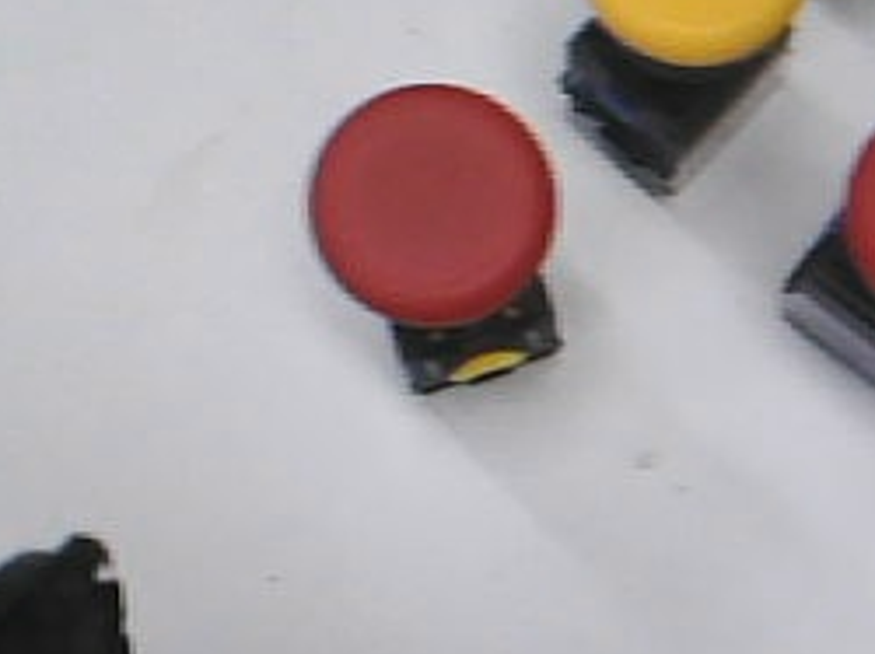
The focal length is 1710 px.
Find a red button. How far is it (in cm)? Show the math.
Position in the image: (428, 190)
Edges: (347, 118), (520, 291)
Span in the image = √((520 - 347)² + (291 - 118)²) = 245 px
Physical span ≈ 3.8 cm
Depth = focal length · physical span / span in the image = 1710 · 3.8 / 245 = 26.5 cm
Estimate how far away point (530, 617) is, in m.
0.318
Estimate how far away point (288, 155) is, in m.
0.338
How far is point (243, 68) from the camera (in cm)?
34.2
